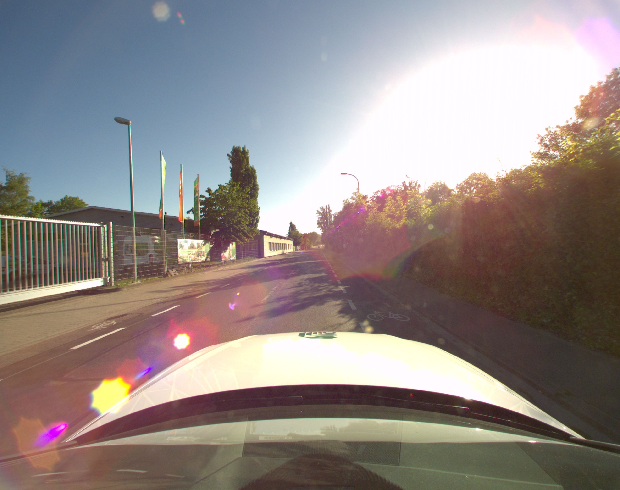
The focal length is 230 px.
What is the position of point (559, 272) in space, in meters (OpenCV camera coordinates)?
(4.26, 0.50, 4.04)

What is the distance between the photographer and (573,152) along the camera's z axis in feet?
13.7

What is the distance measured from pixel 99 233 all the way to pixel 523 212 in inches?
537

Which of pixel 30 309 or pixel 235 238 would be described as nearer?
pixel 30 309

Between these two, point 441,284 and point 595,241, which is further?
point 441,284

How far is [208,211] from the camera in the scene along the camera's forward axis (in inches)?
785

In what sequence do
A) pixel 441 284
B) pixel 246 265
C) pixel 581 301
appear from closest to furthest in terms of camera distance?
pixel 581 301, pixel 441 284, pixel 246 265

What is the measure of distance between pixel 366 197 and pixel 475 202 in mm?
18058

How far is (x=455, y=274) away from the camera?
7065 mm

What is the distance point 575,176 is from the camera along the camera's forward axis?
151 inches

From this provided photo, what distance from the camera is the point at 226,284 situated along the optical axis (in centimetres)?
1018

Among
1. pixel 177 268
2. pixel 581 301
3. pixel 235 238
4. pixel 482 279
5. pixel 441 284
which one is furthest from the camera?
pixel 235 238

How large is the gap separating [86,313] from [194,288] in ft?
12.1

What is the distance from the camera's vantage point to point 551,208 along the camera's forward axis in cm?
415

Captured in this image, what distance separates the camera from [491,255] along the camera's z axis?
551 cm

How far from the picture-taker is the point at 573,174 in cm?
380

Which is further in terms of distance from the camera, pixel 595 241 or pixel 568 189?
pixel 568 189

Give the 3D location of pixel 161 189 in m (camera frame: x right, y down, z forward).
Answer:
(-9.35, -3.27, 14.19)

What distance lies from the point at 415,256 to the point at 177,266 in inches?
509

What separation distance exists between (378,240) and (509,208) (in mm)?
10585

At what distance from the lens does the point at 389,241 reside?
43.8 ft

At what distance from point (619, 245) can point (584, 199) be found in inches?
31.0

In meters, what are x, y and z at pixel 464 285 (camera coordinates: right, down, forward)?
(4.26, 1.17, 6.58)
